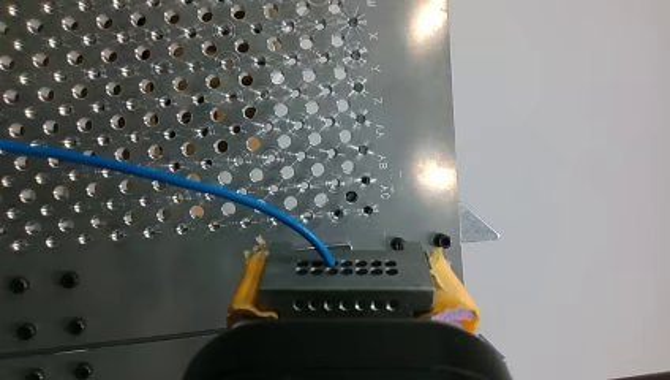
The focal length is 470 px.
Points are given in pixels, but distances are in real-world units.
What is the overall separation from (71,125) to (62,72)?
0.033 m

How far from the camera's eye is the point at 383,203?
0.315m

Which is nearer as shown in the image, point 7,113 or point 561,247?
point 7,113

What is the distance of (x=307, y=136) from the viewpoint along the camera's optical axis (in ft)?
1.004

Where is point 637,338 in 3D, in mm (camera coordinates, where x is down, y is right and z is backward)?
(108, 242, -384)

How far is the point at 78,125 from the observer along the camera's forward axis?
0.294 metres

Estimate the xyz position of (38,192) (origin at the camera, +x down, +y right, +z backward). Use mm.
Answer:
(-7, -184, -295)

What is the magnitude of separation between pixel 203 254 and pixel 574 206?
266mm

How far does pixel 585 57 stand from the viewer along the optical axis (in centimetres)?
33.8

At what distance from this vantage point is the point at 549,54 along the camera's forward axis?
33.4cm

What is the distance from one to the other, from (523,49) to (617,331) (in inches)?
9.18

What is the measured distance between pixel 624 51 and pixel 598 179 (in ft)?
0.303

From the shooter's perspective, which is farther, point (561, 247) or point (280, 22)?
point (561, 247)

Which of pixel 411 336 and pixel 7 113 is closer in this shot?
pixel 411 336

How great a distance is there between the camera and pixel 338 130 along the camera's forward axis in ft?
1.009

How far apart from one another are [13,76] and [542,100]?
1.129ft

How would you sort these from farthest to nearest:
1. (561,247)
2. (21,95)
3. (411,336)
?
(561,247) → (21,95) → (411,336)

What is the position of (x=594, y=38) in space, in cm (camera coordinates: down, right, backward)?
(-11.6, 18.2, -33.7)

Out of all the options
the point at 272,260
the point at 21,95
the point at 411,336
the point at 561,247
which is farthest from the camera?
the point at 561,247

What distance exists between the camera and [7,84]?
287mm

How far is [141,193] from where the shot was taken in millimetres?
300

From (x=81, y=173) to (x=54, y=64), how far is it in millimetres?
67

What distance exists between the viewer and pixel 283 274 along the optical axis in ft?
0.377
